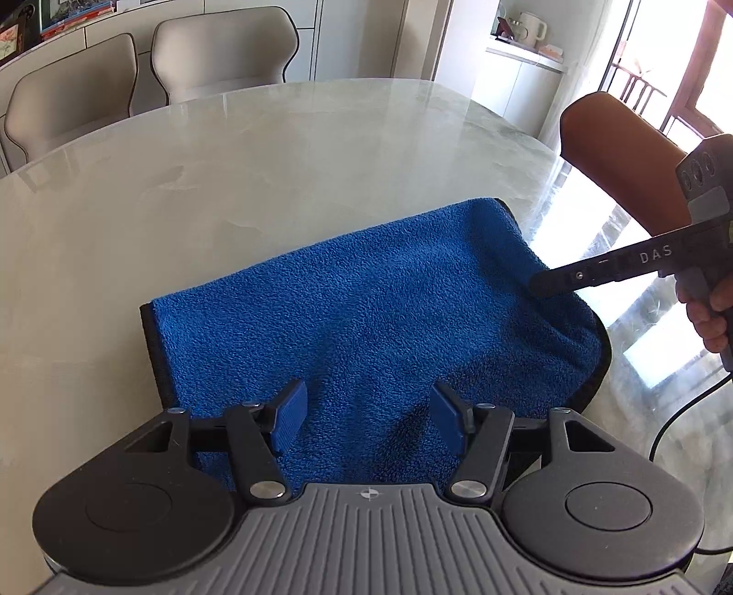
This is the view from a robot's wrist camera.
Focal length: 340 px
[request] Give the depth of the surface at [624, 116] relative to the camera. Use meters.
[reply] 0.556 meters
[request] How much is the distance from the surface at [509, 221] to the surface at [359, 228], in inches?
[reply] 4.6 inches
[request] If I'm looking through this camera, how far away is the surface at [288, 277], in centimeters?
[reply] 19.6 centimeters
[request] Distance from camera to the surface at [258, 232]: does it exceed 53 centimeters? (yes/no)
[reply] no
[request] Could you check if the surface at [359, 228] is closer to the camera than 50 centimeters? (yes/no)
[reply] yes
